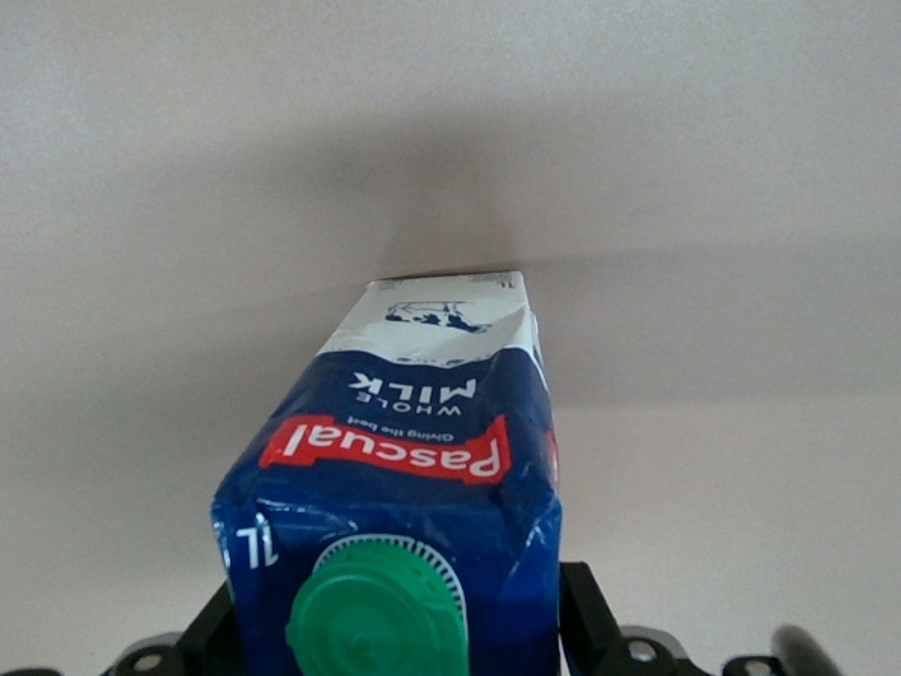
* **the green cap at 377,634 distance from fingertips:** 2.6in
